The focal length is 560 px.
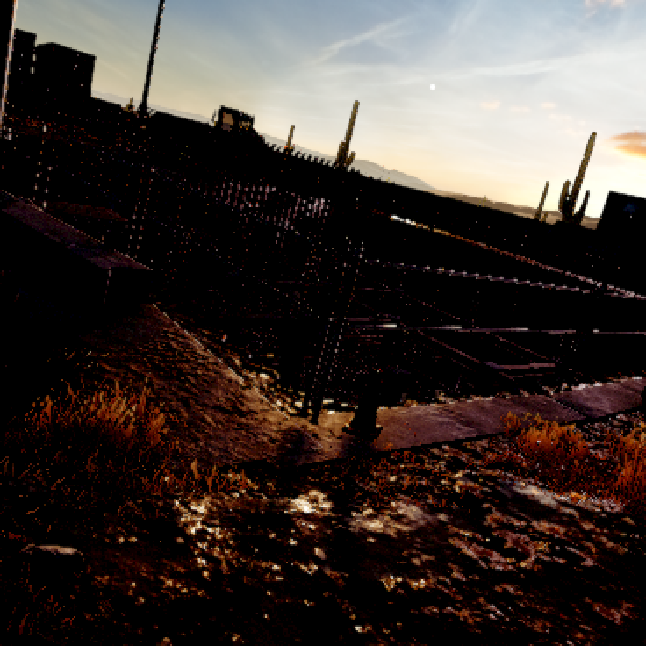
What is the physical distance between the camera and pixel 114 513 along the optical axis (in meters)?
2.77

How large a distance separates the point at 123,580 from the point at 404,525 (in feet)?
5.12

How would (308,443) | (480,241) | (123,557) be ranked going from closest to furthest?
(123,557) → (308,443) → (480,241)

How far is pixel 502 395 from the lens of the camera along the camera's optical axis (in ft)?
20.4

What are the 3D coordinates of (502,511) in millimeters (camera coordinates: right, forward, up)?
(1183, 3624, -1237)

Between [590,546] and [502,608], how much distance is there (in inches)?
39.5

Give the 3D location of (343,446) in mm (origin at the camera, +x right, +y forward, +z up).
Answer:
(157, 4012, -879)

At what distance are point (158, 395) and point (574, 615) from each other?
2.93 m

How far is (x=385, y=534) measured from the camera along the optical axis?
10.2 feet

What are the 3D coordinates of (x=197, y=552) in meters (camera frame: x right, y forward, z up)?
(-0.55, 2.63, -1.03)

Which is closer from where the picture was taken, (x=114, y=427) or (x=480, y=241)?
(x=114, y=427)

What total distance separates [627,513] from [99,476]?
11.3ft

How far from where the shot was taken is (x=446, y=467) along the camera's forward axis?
4108 mm

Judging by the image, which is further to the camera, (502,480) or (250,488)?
(502,480)

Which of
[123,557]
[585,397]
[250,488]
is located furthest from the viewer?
[585,397]

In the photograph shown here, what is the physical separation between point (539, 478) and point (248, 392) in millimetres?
2364

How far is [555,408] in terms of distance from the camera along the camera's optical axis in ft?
19.6

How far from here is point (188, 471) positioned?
10.9 feet

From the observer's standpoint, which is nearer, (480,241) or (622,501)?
(622,501)

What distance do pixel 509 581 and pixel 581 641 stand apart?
426 millimetres

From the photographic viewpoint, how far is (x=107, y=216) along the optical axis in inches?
459

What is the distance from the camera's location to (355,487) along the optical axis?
3601 millimetres

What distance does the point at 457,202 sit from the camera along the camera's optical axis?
35.6 meters
